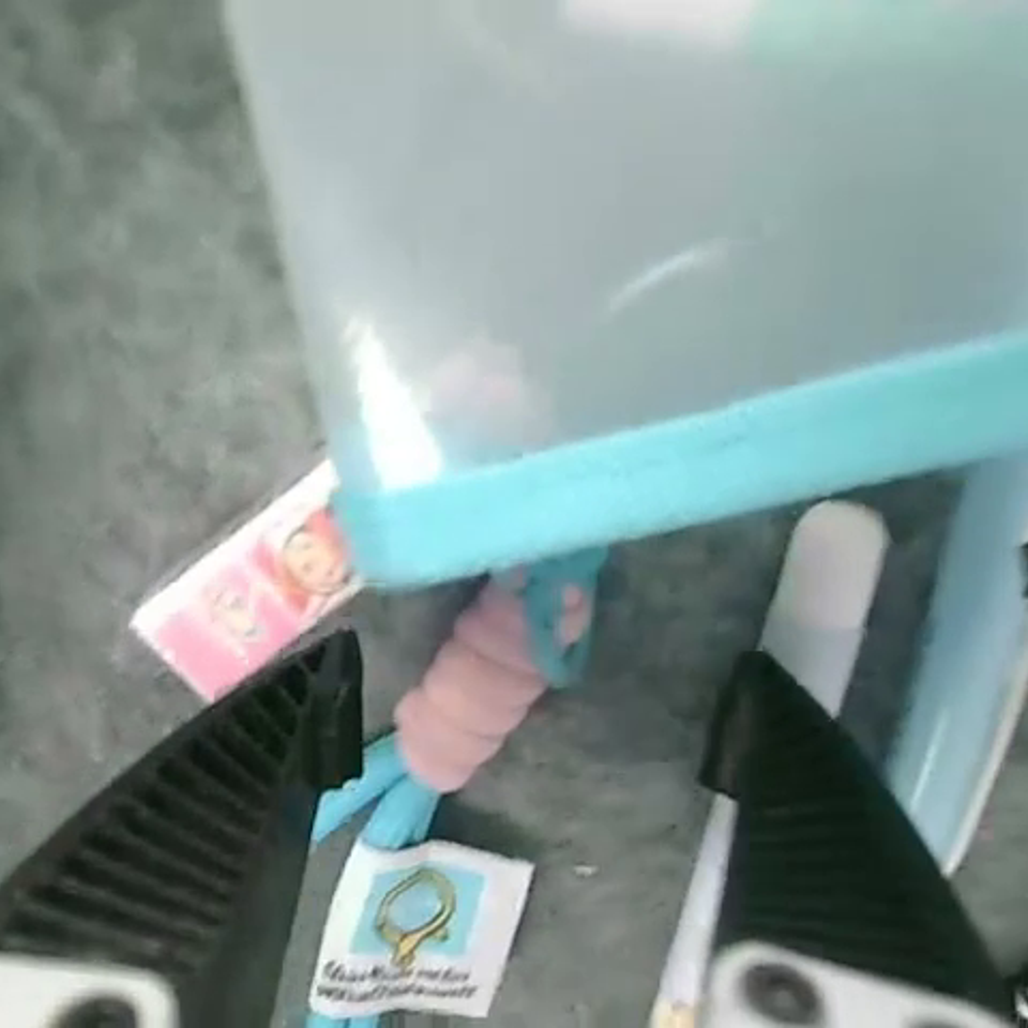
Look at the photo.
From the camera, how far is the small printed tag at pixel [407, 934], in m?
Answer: It's about 0.152m away.
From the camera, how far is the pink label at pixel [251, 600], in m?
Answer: It's about 0.124m away.
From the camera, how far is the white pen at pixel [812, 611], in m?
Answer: It's about 0.137m away.
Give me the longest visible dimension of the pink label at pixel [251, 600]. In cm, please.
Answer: That's around 2.9cm.
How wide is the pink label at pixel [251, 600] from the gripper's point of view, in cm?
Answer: Roughly 1.5cm.
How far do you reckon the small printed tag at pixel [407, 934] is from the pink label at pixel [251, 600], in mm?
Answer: Approximately 65mm.
